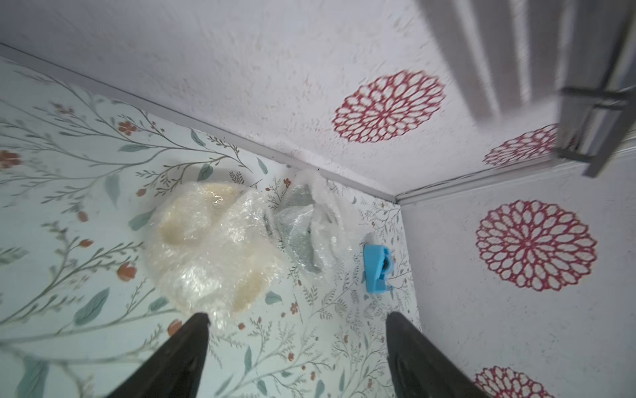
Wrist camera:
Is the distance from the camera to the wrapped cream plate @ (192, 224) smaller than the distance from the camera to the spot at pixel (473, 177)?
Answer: Yep.
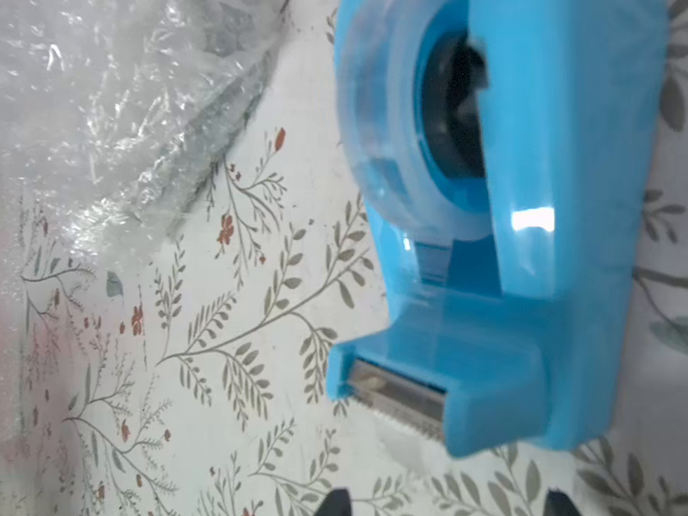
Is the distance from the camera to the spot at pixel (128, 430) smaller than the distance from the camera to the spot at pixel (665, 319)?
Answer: Nope.
